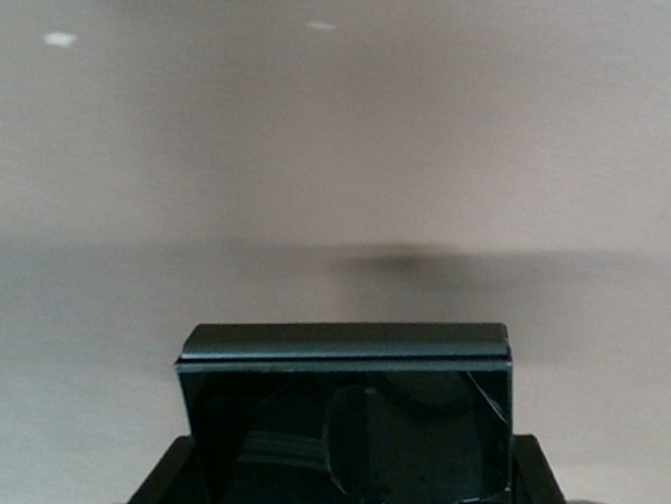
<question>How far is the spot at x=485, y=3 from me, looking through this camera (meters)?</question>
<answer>It's 0.134m away.</answer>
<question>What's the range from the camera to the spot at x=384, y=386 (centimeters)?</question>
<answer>13.0cm, roughly.</answer>
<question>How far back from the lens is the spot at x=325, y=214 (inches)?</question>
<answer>Roughly 6.6in from the viewpoint.</answer>
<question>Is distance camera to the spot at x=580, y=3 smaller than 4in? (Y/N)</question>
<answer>N</answer>
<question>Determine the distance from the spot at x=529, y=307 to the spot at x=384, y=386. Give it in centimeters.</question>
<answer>About 6.6cm, straight-line.</answer>
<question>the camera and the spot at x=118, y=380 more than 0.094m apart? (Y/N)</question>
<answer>Y</answer>
